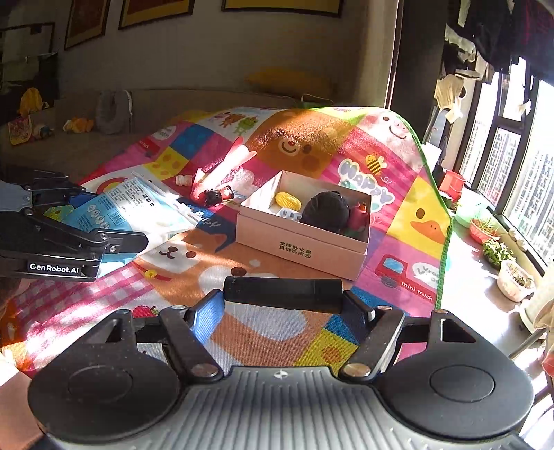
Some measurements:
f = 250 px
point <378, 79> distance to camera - 647 millimeters
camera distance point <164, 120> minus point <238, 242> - 856 millimeters
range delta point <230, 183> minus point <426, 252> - 117 millimeters
